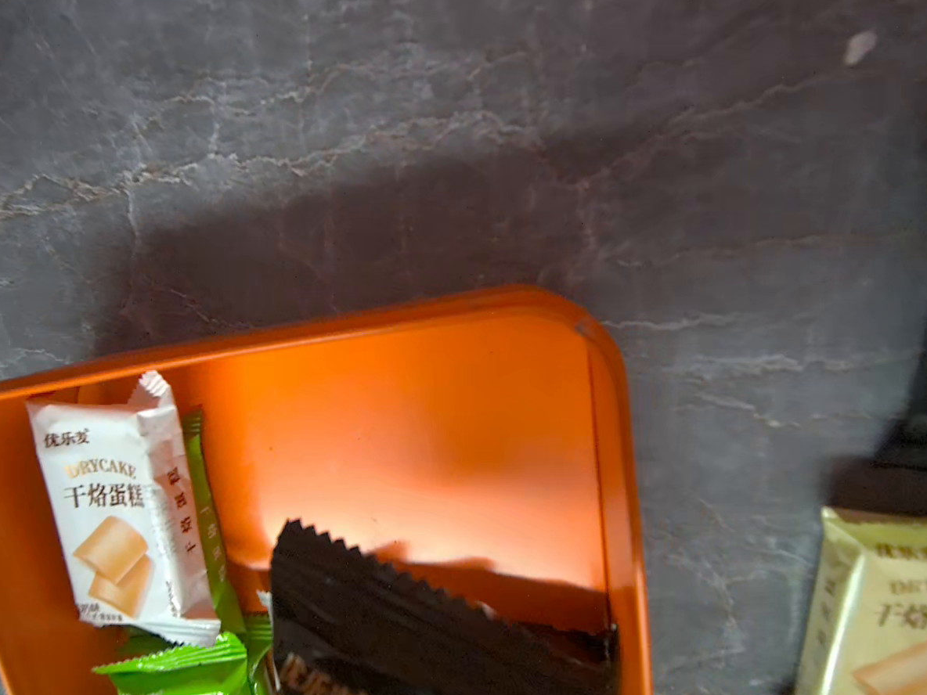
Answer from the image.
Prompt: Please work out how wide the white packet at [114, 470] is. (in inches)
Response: 1.8 in

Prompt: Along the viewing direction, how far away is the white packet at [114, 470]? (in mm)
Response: 169 mm

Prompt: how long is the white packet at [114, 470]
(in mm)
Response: 76 mm

